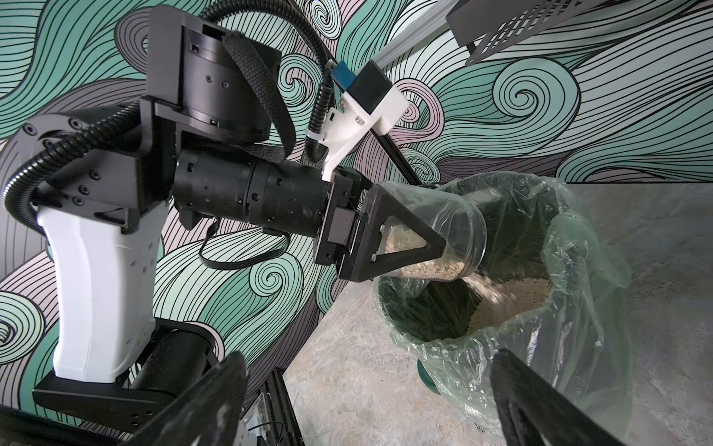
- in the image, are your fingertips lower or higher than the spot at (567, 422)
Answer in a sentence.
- In the image, the fingertips appear higher than the spot at (567, 422).
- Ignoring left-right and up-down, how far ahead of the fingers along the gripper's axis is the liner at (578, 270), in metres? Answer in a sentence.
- For the fingertips to be even with the liner at (578, 270), the arm must advance 0.08 m.
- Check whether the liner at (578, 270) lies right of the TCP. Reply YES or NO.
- YES
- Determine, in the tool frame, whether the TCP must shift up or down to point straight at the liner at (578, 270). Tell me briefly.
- The gripper should go down.
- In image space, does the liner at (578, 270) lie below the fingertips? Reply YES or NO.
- NO.
